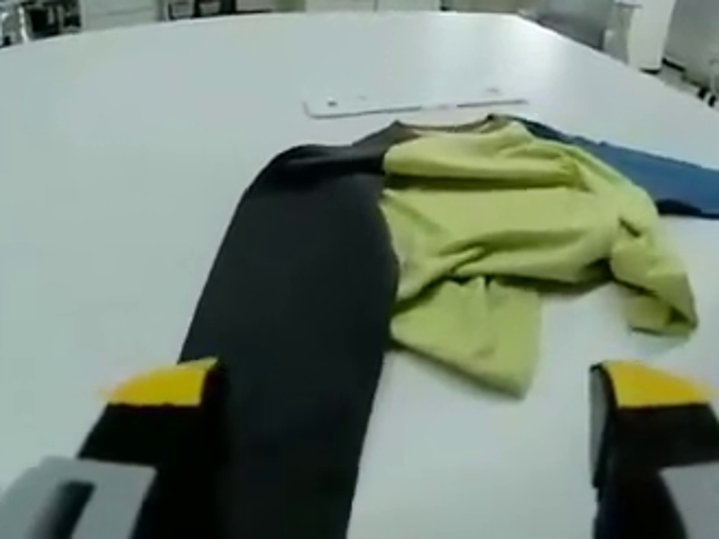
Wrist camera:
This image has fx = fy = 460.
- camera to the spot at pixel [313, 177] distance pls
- 36.2 cm
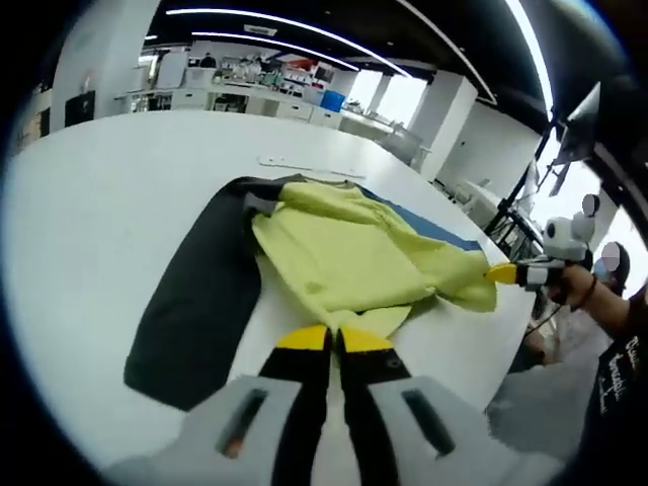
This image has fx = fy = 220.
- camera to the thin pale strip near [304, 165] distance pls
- 50.7 cm
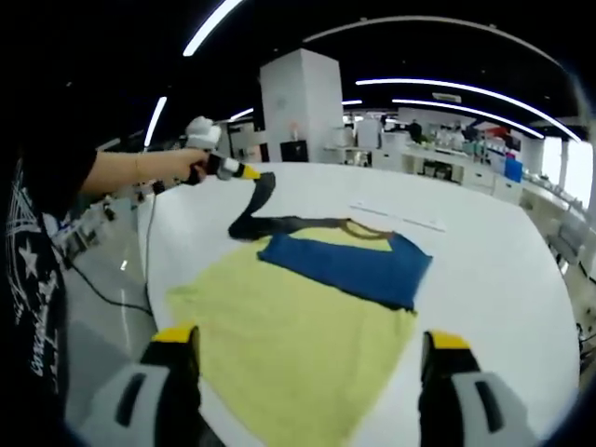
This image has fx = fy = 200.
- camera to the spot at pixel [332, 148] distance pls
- 267.1 cm
